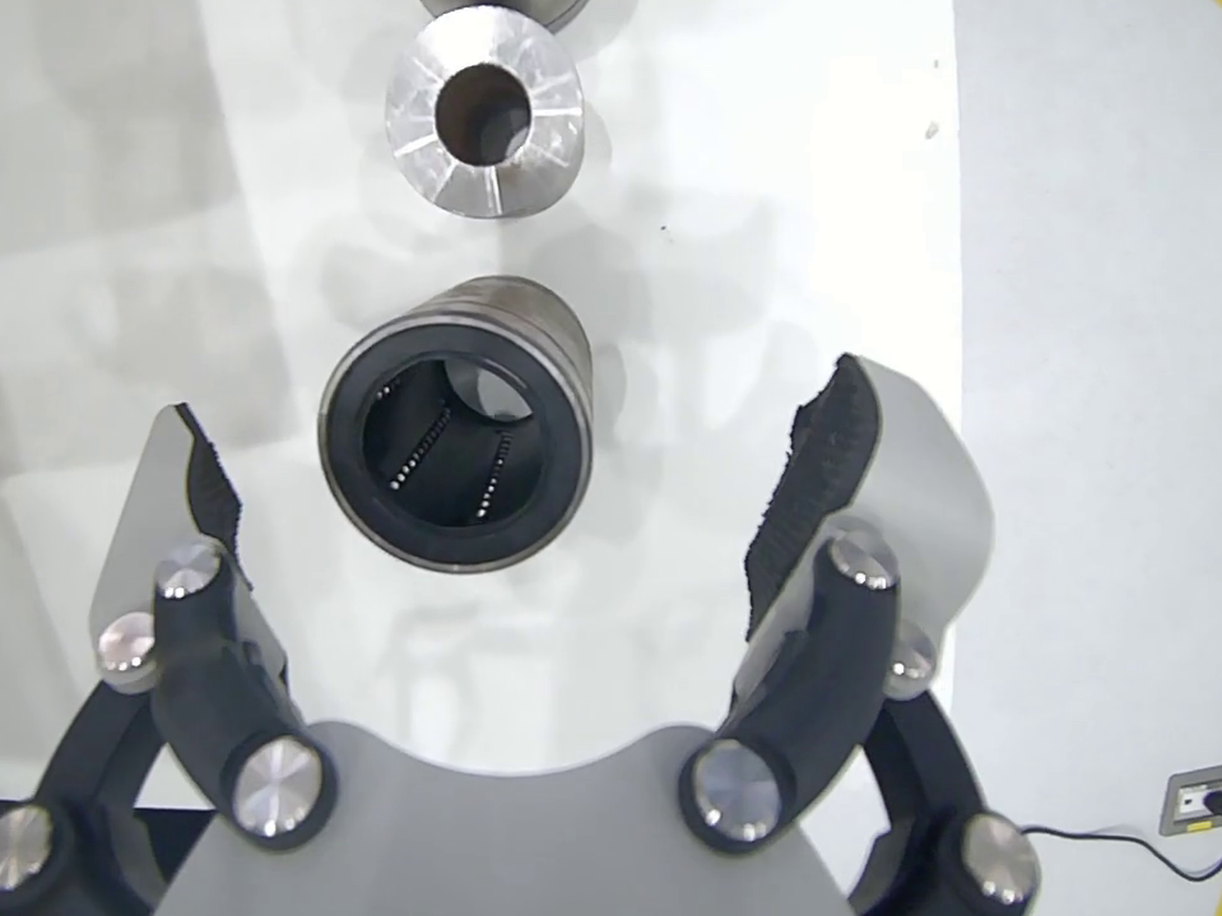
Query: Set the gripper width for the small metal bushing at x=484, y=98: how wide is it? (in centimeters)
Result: 3.8 centimeters
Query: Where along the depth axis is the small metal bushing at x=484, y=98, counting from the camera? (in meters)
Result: 0.120 meters
